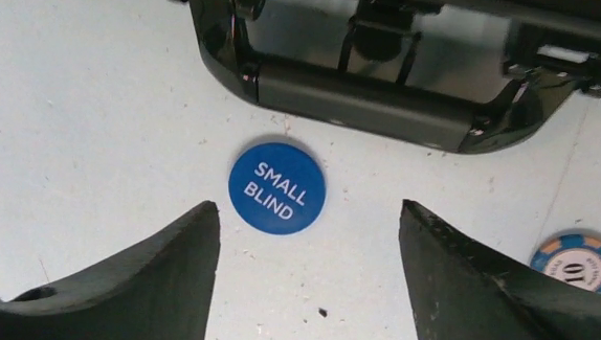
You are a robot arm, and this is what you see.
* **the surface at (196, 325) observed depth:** 11.8 cm
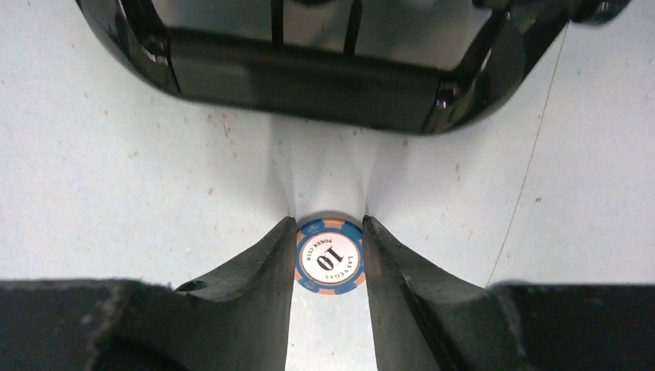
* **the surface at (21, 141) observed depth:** 14.3 cm
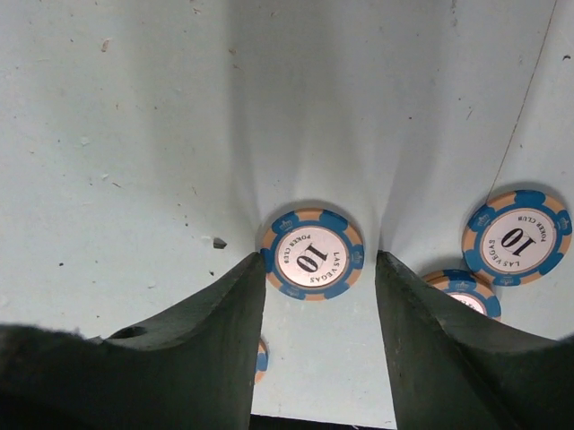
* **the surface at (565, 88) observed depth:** 11.6 cm
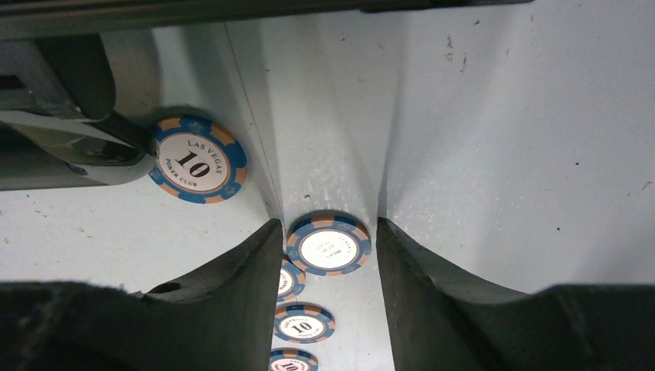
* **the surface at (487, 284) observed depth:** 7.7 cm
